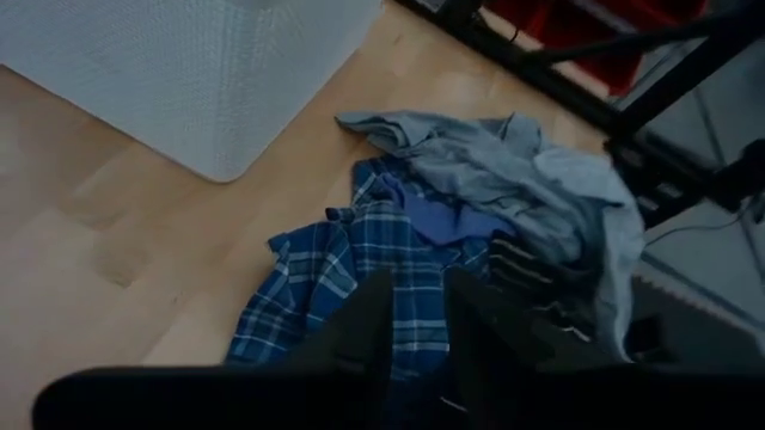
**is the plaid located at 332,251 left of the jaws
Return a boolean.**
true

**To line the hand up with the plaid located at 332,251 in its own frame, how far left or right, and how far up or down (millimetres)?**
52 millimetres left / 72 millimetres down

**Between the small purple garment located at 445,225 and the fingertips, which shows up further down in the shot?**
the fingertips

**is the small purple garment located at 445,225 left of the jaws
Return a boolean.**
false

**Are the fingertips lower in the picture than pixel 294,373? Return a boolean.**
false

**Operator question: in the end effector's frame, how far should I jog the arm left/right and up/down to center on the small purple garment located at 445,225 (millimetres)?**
46 millimetres right / 78 millimetres down

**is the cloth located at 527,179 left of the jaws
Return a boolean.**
false

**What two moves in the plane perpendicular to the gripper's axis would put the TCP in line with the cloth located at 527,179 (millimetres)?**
135 millimetres right / 43 millimetres down

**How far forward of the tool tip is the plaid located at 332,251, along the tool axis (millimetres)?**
179 millimetres

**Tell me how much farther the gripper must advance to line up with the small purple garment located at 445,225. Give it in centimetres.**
25.3 centimetres

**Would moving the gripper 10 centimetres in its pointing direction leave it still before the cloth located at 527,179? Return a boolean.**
true

